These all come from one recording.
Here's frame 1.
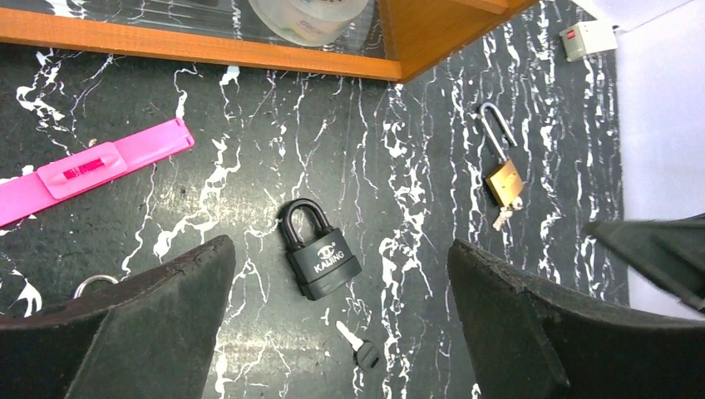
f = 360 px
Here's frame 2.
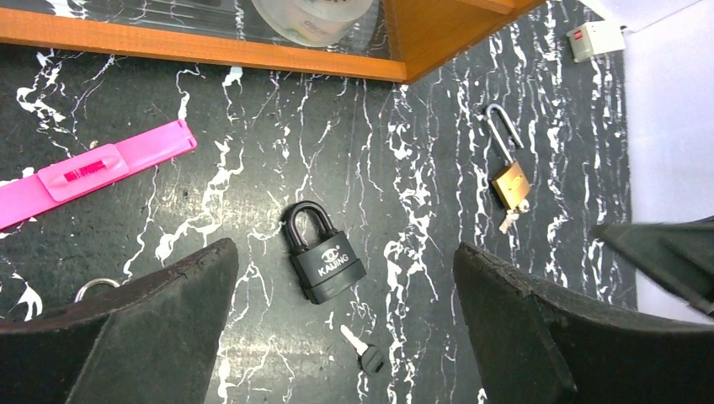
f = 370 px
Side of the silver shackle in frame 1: right.
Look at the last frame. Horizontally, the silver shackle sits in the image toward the right.
